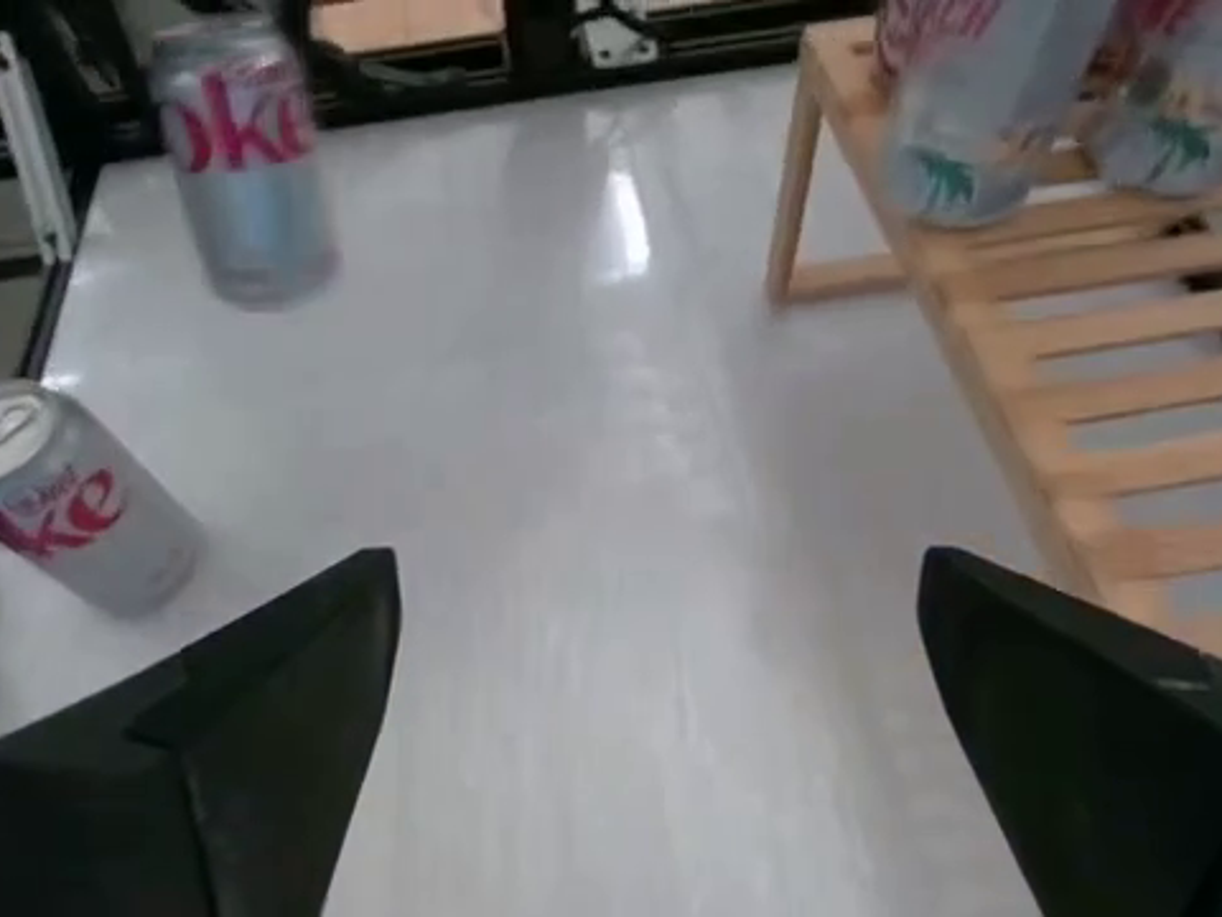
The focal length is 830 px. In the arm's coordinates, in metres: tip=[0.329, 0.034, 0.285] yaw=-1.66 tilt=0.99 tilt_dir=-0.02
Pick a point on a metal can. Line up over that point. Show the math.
Metal can: pixel (36, 475)
Going straight down, the gripper lands at: (683, 906)
Error right in the image ≈ -0.256 m
Error up in the image ≈ 0.144 m
Image right, in the arm's axes = (cos(yaw), sin(yaw)) = (cos(-1.66), sin(-1.66)) = (-0.089, -0.996)
Image up, in the arm's axes = (-sin(yaw), cos(yaw)) = (0.996, -0.089)
Move = error right × image right + error up × image up = -0.256 × (-0.089, -0.996) + 0.144 × (0.996, -0.089) = (0.166, 0.242) m
New position = tip + move = (0.329, 0.034) + (0.166, 0.242) = (0.495, 0.276) m
Length of the move = √(0.166² + 0.242²) = 0.293 m
Lined up before moving (within 0.02 m)? 0.293 ≥ 0.02, so no
